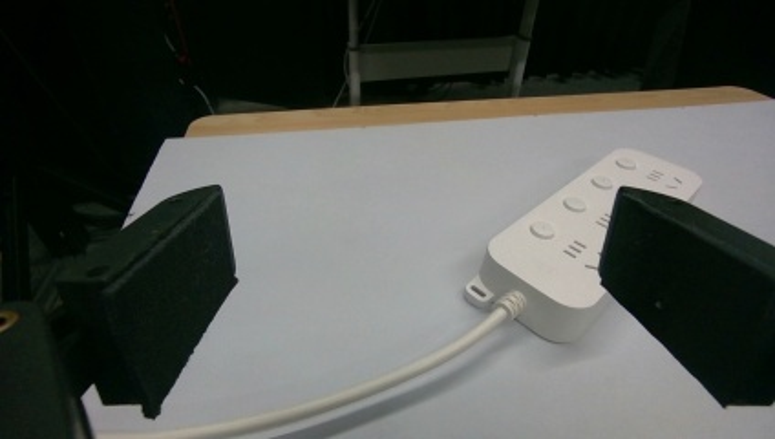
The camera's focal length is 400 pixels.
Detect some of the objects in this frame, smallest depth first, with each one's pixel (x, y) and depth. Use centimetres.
- white power strip: [551, 255]; 24.0 cm
- white metal rack: [368, 63]; 180.7 cm

